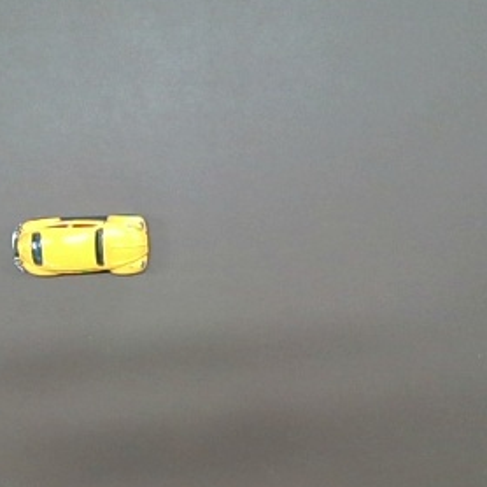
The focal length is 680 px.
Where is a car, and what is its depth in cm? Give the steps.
Position in the image: (79, 246)
Opposite edges: (14, 247), (149, 244)
Span in the image = √((149 - 14)² + (247 - 244)²) = 135 px
Actual span ≈ 10.9 cm
Distance = focal length × actual span / span in the image = 680 × 10.9 / 135 = 54.9 cm
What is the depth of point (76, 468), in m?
0.611
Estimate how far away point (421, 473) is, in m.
0.611
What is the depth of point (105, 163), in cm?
55.2
